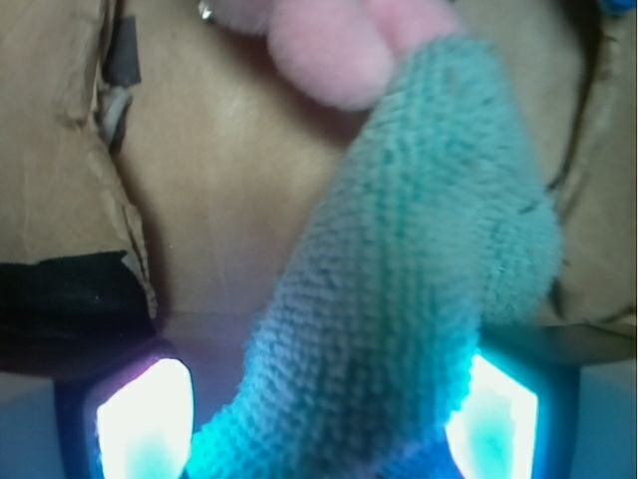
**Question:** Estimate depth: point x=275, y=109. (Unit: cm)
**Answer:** 6.9 centimeters

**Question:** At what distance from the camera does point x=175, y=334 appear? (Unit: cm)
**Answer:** 7.7 centimeters

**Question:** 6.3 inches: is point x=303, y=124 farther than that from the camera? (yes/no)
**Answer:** No

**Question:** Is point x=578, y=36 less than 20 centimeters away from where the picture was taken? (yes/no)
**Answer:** Yes

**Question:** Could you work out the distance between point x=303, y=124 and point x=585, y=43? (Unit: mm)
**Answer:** 71 millimeters

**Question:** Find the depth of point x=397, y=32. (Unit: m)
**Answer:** 0.049 meters

